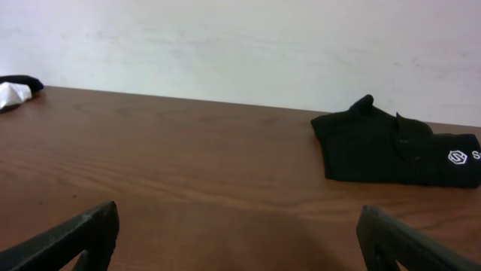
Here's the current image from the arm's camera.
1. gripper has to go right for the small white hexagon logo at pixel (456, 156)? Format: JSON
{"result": true}
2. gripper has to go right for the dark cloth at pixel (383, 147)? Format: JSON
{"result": true}
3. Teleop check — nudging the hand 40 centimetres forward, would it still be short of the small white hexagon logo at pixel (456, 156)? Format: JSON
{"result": false}
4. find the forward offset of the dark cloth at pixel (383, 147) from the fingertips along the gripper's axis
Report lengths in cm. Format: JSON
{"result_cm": 29.0}
